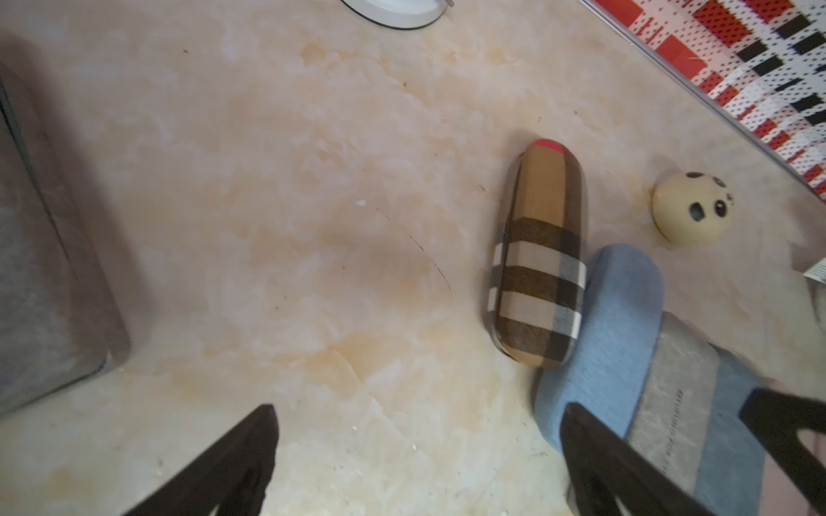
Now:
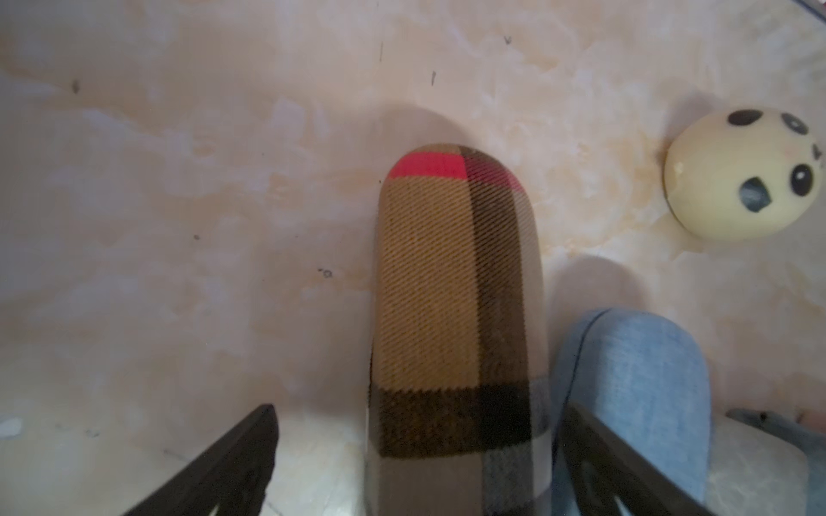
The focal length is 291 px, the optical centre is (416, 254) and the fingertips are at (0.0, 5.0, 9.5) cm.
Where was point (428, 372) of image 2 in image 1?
[544, 215]
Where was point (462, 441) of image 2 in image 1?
[554, 244]
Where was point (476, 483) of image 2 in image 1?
[558, 262]
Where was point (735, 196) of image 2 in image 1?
[687, 211]
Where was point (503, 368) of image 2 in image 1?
[572, 226]
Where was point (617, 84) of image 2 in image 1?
[629, 148]
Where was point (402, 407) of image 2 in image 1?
[533, 224]
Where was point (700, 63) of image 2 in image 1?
[678, 152]
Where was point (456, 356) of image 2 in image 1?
[555, 213]
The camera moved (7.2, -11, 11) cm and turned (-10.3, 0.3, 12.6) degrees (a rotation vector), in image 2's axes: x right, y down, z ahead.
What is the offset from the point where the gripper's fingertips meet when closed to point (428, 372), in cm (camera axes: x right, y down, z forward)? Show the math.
Match in image 1: (544, 215)
Lens distortion: small
With the camera's turn undone = (544, 215) rotated by (10.3, -0.3, -12.6) degrees = (531, 132)
Parallax in y = 132 - 372 = -240 px
Pixels from centre = 132 - 254 = -122 px
Depth = (focal length * move down - pixels from centre * move ahead) / parallax = (291 * (-11) - (-122) * 11) / (-240) = (-3201 - (-1342)) / (-240) = -1859 / (-240) = 7.7 cm
Right of the camera ≈ 0.3 cm
Down from the camera ≈ 2.9 cm
From the fingertips = (right, down, depth) - fingertips = (0.3, 2.9, 7.7) - (0.0, 5.0, 9.5) = (0.3, -2.1, -1.8) cm
Between the fingers? no
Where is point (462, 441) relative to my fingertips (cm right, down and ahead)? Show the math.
Match in image 1: (554, 244)
Lens distortion: small
With the camera's turn undone = (554, 244) rotated by (10.3, -0.3, -12.6) degrees = (545, 160)
Parallax in y = 160 - 441 = -281 px
Pixels from centre = 160 - 254 = -94 px
Depth = (focal length * move down - pixels from centre * move ahead) / parallax = (291 * (-11) - (-94) * 11) / (-281) = (-3201 - (-1034)) / (-281) = -2167 / (-281) = 7.7 cm
Right of the camera ≈ 1.2 cm
Down from the camera ≈ 4.6 cm
From the fingertips = (right, down, depth) - fingertips = (1.2, 4.6, 7.7) - (0.0, 5.0, 9.5) = (1.2, -0.4, -1.8) cm
Between the fingers? maybe
